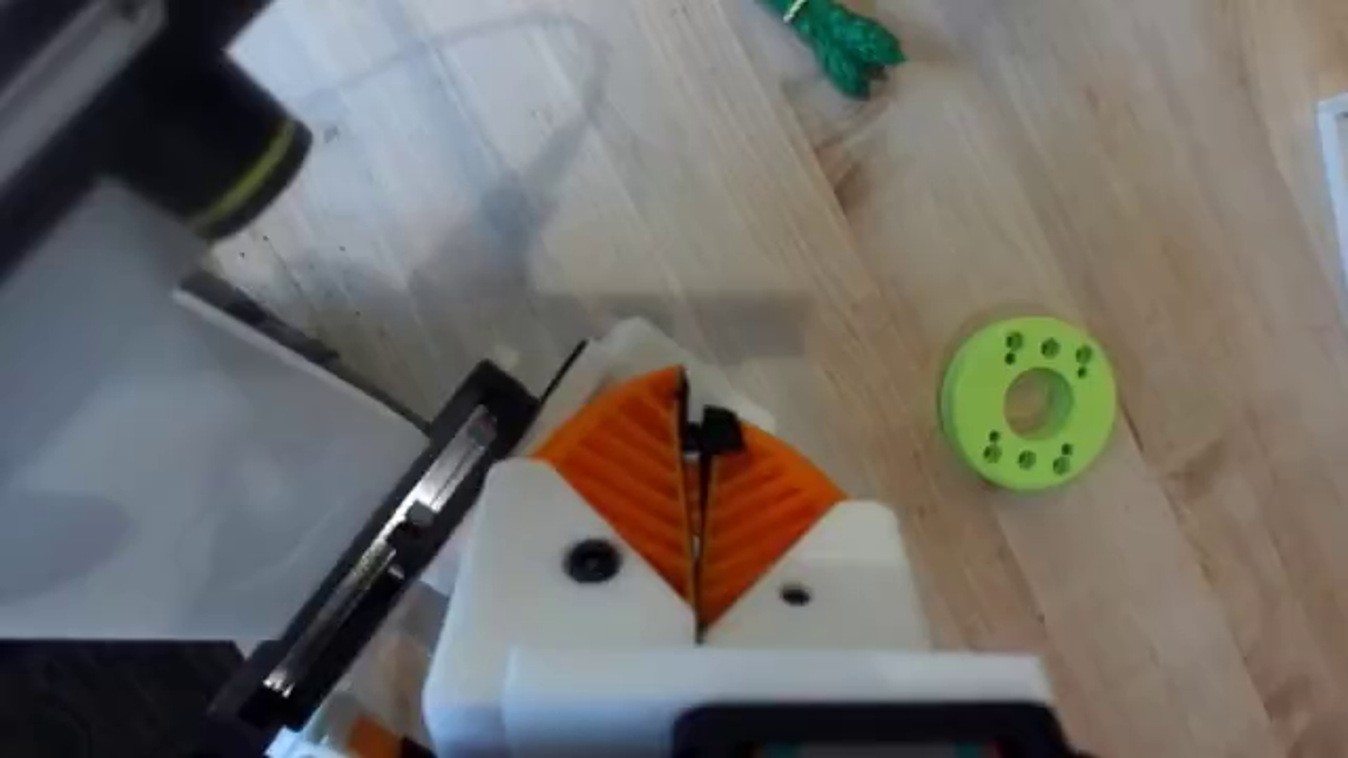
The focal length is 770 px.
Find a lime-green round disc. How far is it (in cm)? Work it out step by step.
Pixel: (1033, 460)
Edges: (940, 403), (1115, 403)
Apparent size = 1115 − 940 = 175 px
Actual size ≈ 9.0 cm
Distance = focal length × actual size / apparent size = 770 × 9.0 / 175 = 39.6 cm
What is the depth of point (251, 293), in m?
0.35
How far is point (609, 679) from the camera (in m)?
0.11
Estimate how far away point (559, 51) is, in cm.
36.5
